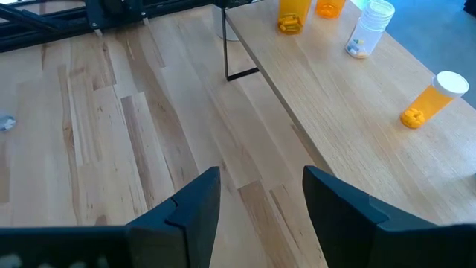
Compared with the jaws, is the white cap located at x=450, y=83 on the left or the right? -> right
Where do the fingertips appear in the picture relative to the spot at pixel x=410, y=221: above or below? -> above
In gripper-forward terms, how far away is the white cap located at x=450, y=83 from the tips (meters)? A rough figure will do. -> approximately 0.12 m
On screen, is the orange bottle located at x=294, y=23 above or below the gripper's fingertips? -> above
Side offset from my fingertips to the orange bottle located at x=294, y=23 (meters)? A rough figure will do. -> 0.06 m to the right
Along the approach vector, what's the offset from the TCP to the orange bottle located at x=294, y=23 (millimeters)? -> approximately 264 mm
